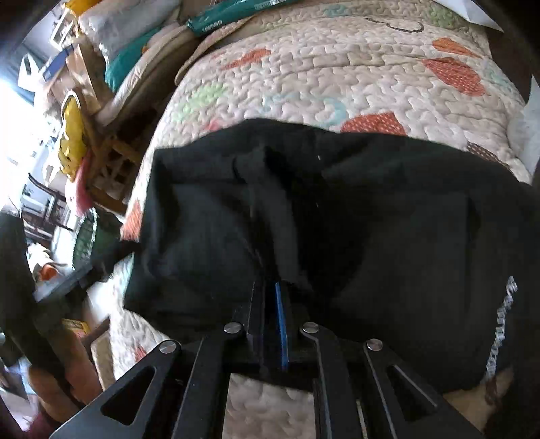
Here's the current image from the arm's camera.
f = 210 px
Let me know the depth of pixel 419,224.
Answer:
4.3 inches.
Let me know the depth of pixel 272,266.
Answer:
5.0 inches.
Let me know the depth of pixel 116,323.
Answer:
8.4 inches.
Let me know the depth of pixel 420,176.
Answer:
4.4 inches.
Let me know the depth of pixel 286,274.
Answer:
4.7 inches.
